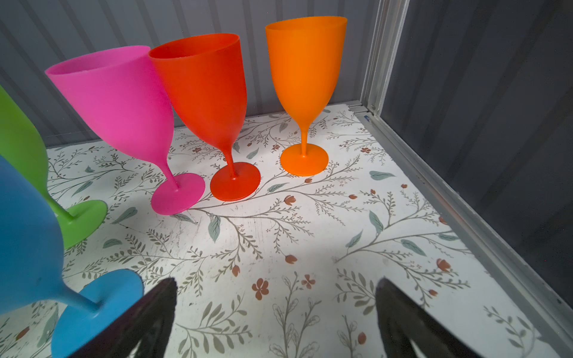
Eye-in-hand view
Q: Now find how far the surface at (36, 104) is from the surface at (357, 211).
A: 0.625 metres
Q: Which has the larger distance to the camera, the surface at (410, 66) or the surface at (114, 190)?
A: The surface at (410, 66)
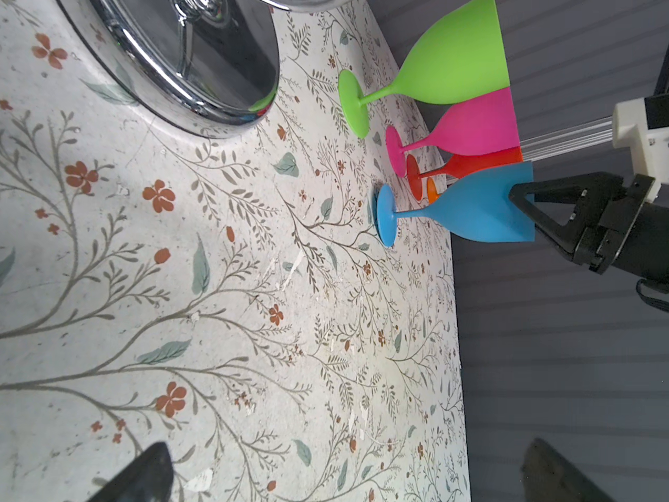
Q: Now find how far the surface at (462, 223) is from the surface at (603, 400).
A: 0.501 metres
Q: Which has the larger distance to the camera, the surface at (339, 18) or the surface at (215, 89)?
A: The surface at (339, 18)
